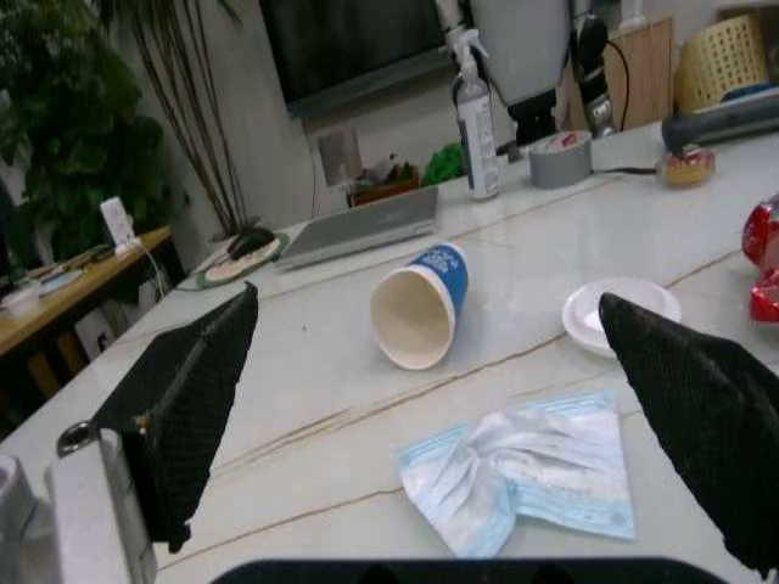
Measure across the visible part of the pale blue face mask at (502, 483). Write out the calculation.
True size ≈ 14.9 cm
Edge pixels: (409, 498), (623, 464)
Size in the image = √((623 − 409)² + (498 − 464)²) = 217 px
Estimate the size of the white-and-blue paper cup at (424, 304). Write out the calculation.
True size ≈ 8.7 cm
Edge pixels: (375, 290), (458, 315)
Size in the image = √((458 − 375)² + (315 − 290)²) = 87 px
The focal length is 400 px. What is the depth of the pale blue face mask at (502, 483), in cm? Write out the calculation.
Distance = focal length × true size ÷ size in the image = 400 × 14.9 ÷ 217 = 27.5 cm
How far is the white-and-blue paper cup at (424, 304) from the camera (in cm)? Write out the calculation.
Distance = focal length × true size ÷ size in the image = 400 × 8.7 ÷ 87 = 40.0 cm
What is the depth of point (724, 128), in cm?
59.7
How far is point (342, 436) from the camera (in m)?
0.38
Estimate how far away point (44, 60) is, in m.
2.24
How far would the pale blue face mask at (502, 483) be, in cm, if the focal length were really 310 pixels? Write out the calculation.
Distance = focal length × true size ÷ size in the image = 310 × 14.9 ÷ 217 = 21.3 cm
